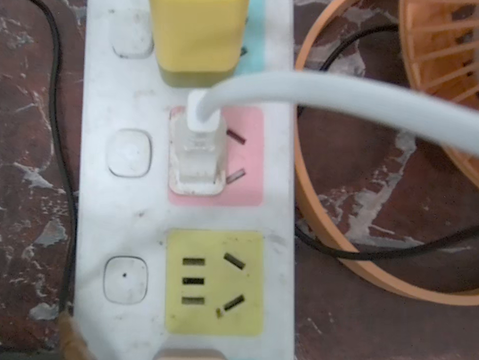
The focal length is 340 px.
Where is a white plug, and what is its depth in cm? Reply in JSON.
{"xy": [198, 138], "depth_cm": 10.5}
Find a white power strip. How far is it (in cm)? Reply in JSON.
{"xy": [131, 214], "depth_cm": 12.3}
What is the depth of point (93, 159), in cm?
12.4
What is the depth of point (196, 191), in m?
0.119
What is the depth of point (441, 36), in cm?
12.4
